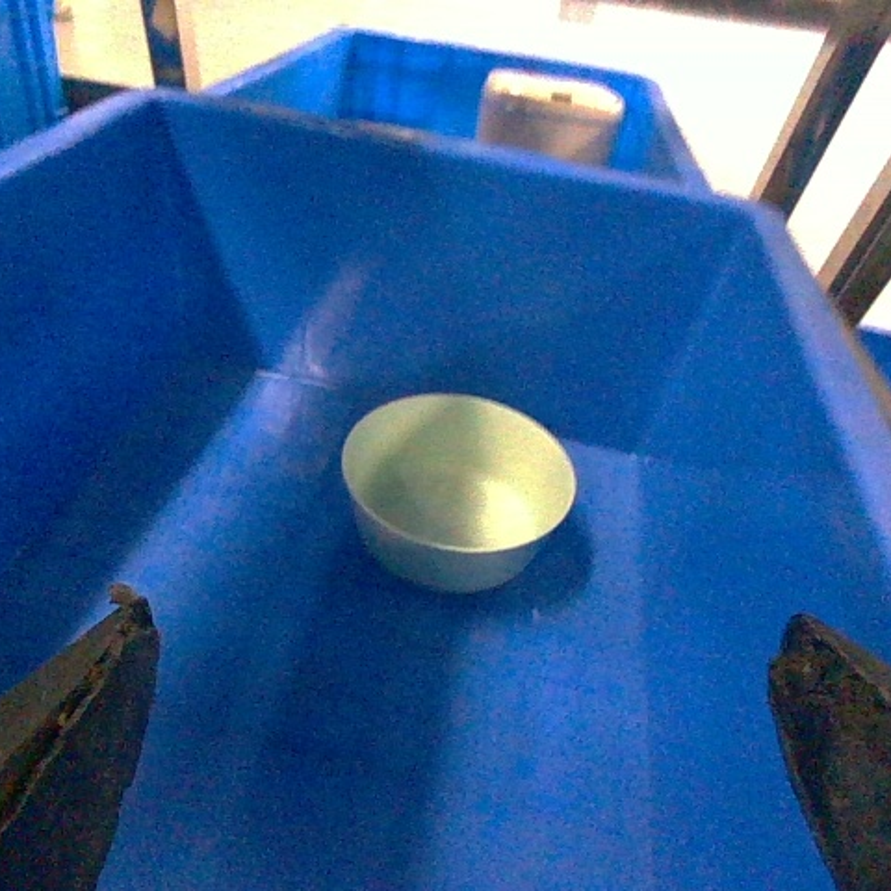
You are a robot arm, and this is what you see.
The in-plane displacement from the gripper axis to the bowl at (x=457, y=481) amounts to 1.8 cm right and 16.3 cm down.
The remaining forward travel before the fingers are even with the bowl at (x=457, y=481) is 30.4 cm.
